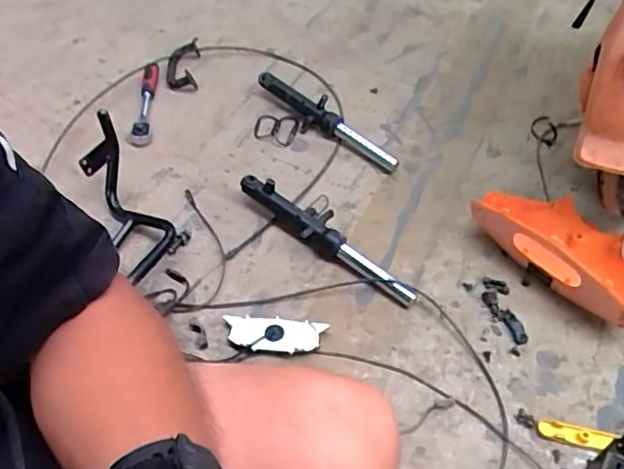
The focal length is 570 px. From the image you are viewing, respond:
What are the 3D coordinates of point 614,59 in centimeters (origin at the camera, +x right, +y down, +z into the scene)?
(41.8, -24.2, 77.8)

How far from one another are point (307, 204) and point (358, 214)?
0.287 feet

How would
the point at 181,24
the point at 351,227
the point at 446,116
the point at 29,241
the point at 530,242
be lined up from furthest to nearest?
the point at 181,24 → the point at 446,116 → the point at 351,227 → the point at 530,242 → the point at 29,241

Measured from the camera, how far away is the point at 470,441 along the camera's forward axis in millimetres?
738

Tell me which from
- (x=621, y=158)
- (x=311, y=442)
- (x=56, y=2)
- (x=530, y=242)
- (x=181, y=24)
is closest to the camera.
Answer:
(x=311, y=442)

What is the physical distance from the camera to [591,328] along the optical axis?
0.846m

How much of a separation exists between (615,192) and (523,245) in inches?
5.82

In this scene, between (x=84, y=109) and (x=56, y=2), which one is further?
(x=56, y=2)

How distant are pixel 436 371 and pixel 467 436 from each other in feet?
0.317

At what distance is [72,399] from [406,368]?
0.593 metres

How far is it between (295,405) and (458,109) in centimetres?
85.2

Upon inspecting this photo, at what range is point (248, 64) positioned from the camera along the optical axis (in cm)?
109.5

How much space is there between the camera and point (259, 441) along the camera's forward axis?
1.027 ft

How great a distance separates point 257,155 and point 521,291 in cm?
49.6

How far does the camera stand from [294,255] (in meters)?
0.900

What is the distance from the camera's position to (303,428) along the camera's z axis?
315 millimetres

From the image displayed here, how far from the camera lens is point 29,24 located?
1.277 m

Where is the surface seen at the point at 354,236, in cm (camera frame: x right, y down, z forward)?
(6.9, 0.4, 91.8)

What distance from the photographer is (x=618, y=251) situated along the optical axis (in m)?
0.867

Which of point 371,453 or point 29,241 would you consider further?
point 371,453

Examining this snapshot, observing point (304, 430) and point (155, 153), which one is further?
point (155, 153)

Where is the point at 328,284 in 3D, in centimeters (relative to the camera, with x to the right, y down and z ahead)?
(2.5, 7.7, 86.9)

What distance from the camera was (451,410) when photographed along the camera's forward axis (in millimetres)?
762
